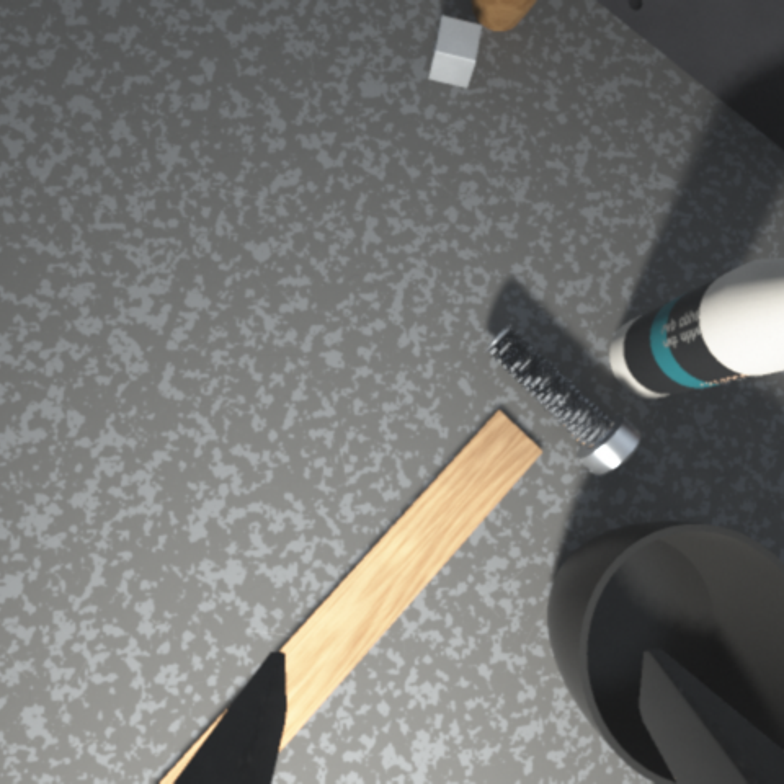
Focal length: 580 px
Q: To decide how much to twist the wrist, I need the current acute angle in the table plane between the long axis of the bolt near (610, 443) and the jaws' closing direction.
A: 44 degrees
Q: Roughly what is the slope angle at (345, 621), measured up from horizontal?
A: 0 degrees
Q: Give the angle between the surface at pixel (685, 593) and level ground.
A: 0 degrees
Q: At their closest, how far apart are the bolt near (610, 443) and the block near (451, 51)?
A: 140 mm
